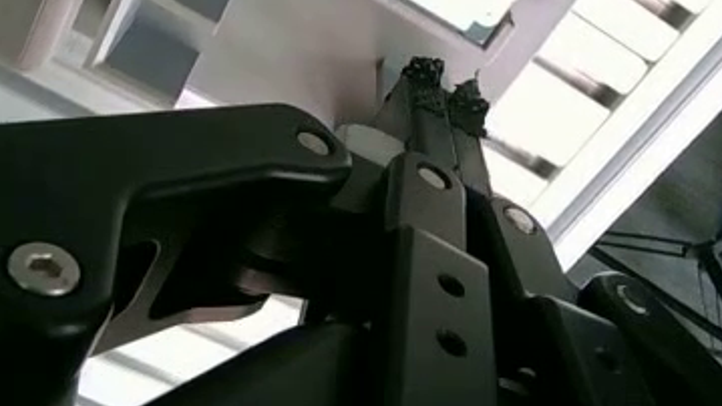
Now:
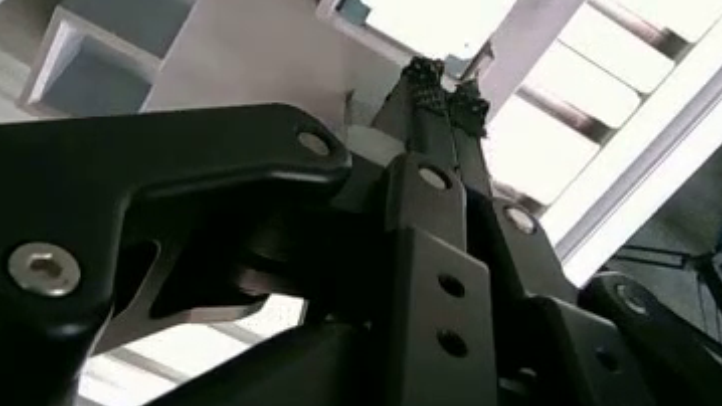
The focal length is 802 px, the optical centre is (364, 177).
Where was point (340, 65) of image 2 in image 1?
[373, 34]
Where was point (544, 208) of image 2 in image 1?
[555, 170]
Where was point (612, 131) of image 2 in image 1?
[620, 97]
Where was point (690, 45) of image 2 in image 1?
[694, 16]
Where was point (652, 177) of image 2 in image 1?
[658, 140]
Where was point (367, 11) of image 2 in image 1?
out of view
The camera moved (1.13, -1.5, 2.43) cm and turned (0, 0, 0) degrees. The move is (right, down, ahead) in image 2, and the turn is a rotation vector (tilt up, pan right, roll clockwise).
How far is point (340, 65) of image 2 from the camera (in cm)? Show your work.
Same point in image 1: (373, 34)
Lens distortion: small
Without the rotation = (373, 34) rotated by (0, 0, 0) degrees = (373, 34)
Shift in x = 373 - 340 = 33 px
Pixels from centre = 373 - 364 = 9 px
Depth = (focal length * move right - pixels from centre * move ahead) / shift = (802 * 1.13 - 9 * 2.43) / 33 = (906.26 - 21.87) / 33 = 884.39 / 33 = 26.8 cm
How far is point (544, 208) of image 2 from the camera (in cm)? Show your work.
Same point in image 1: (555, 170)
Lens distortion: small
Without the rotation = (555, 170) rotated by (0, 0, 0) degrees = (555, 170)
Shift in y = 170 - 208 = -38 px
Pixels from centre = 170 - 177 = -7 px
Depth = (focal length * move down - pixels from centre * move ahead) / shift = (802 * (-1.5) - (-7) * 2.43) / (-38) = (-1203 - (-17.01)) / (-38) = -1185.99 / (-38) = 31.2 cm
